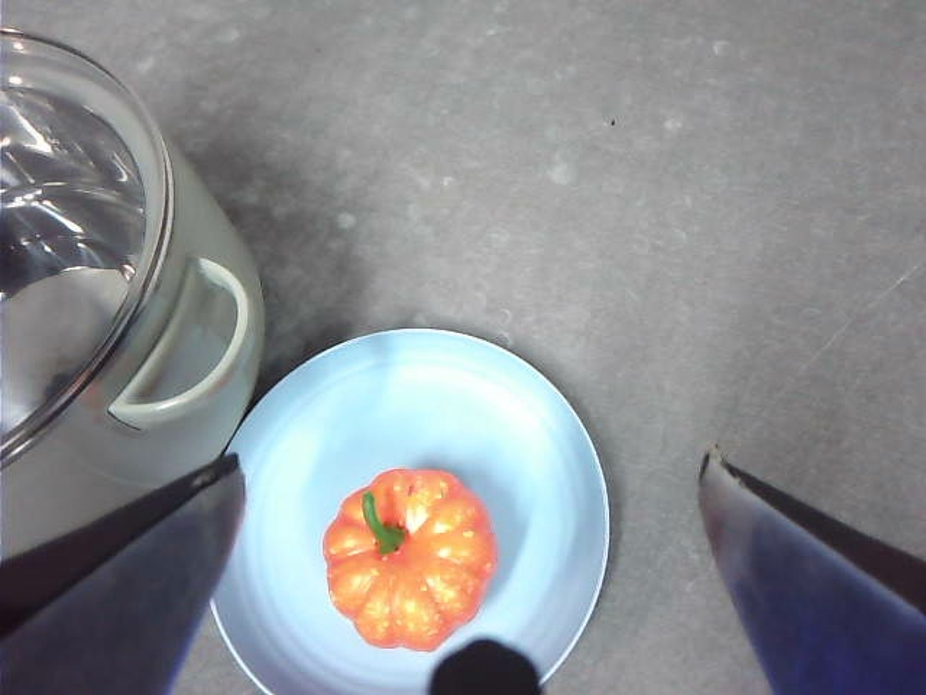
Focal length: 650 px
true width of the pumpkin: 8 cm
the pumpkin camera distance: 28 cm
